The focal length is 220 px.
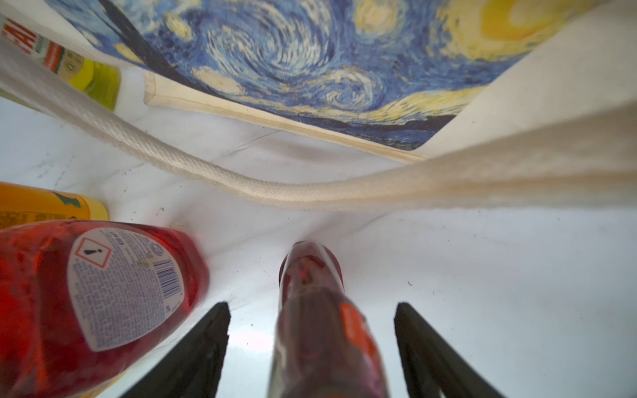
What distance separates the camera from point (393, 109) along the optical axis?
14.1 cm

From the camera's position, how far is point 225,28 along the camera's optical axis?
102 millimetres

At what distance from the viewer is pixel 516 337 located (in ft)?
0.725

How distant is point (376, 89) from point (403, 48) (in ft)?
0.087

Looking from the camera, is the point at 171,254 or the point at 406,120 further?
the point at 171,254

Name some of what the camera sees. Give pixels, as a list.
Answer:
- rope handle (241, 186)
- dark red bottle (310, 272)

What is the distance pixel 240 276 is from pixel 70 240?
5.28 inches

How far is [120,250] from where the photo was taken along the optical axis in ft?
0.489

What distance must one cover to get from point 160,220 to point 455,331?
32.1 centimetres

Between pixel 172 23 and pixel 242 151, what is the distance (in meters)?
0.148

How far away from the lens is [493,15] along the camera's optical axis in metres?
0.085

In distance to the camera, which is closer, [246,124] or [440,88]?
[440,88]

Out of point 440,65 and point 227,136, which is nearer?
point 440,65

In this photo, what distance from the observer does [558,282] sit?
23.0 cm

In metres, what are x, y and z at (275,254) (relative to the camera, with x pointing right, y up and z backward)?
(-0.037, -0.062, -0.233)

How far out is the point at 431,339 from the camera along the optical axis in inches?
2.82

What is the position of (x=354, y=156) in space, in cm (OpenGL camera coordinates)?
(4.9, 3.6, -25.1)

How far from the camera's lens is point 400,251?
0.235m
